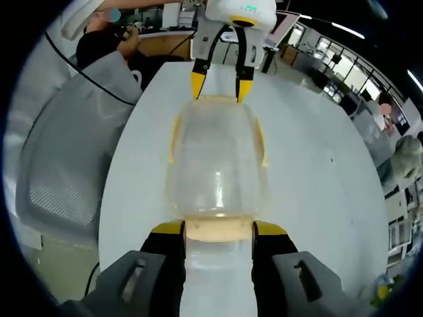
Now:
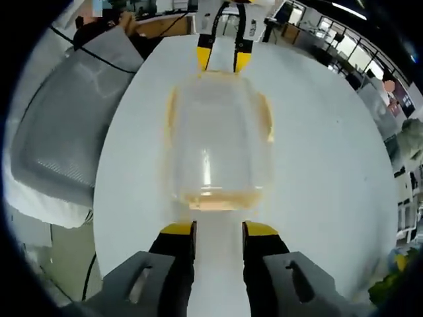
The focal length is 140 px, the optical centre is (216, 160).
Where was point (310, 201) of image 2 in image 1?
hidden
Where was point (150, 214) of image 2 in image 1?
hidden
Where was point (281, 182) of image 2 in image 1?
hidden
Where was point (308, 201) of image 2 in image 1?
hidden
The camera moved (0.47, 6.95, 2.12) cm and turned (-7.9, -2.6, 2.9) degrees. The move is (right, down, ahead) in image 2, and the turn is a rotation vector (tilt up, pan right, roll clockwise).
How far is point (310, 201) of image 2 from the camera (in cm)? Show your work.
In image 1: hidden, so can't triangulate
Depth ≈ 19.3 cm
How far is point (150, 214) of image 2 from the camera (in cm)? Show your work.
In image 1: hidden, so can't triangulate
Depth ≈ 16.6 cm
